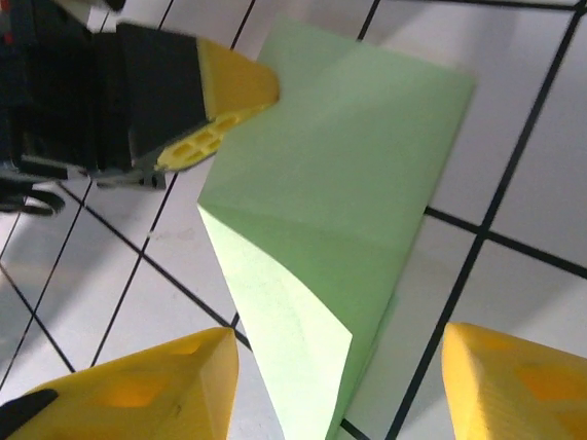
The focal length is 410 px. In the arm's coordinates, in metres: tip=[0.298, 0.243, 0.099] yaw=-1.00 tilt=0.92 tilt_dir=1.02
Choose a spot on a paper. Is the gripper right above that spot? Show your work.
Paper: pixel (319, 188)
Where the gripper would land: (443, 342)
Error right in the picture ≈ -0.046 m
Error up in the picture ≈ 0.070 m
Picture right, in the arm's axes = (cos(yaw), sin(yaw)) = (cos(-1.00), sin(-1.00)) = (0.540, -0.841)
Picture up, in the arm's axes = (-sin(yaw), cos(yaw)) = (0.841, 0.540)
Move = error right · picture right + error up · picture up = -0.046 · (0.540, -0.841) + 0.070 · (0.841, 0.540) = (0.034, 0.076) m
New position = tip + move = (0.298, 0.243) + (0.034, 0.076) = (0.332, 0.319) m
Distance to move = √(0.034² + 0.076²) = 0.083 m
Lined up (within 0.02 m)? 0.083 ≥ 0.02, so no
